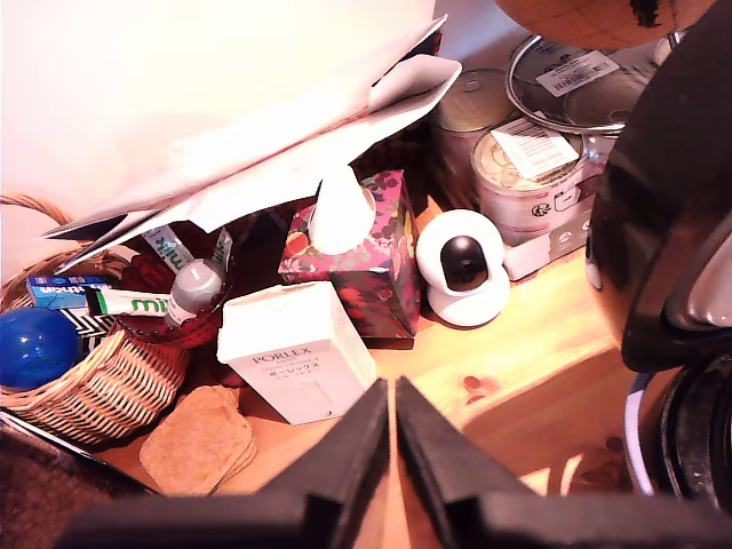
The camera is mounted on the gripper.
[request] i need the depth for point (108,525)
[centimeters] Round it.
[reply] 6 cm
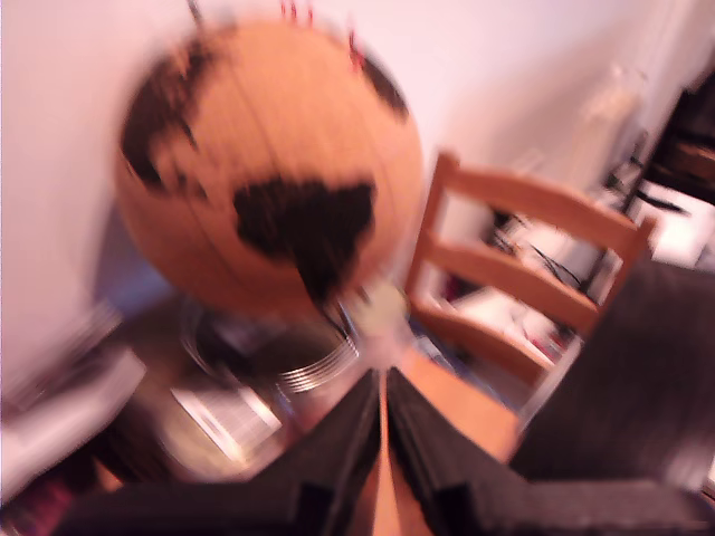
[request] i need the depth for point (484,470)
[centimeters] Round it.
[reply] 8 cm
